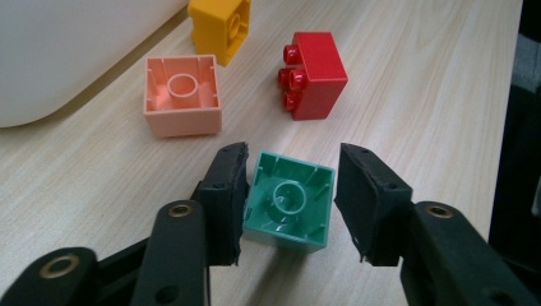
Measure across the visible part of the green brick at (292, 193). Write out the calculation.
True size ≈ 3.0 cm
Edge pixels: (282, 243), (299, 161)
Size in pixels = √((299 - 282)² + (243 - 161)²) = 84 px
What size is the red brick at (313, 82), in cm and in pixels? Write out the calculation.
True size ≈ 4.3 cm
Edge pixels: (313, 32), (313, 119)
Size in pixels = 119 - 32 = 87 px
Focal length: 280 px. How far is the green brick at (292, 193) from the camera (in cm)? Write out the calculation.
Depth = focal length × true size / size in pixels = 280 × 3.0 / 84 = 10.0 cm
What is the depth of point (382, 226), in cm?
7.0
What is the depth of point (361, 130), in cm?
15.2
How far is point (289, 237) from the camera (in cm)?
9.1
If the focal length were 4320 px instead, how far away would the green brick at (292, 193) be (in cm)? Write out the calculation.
Depth = focal length × true size / size in pixels = 4320 × 3.0 / 84 = 154.3 cm
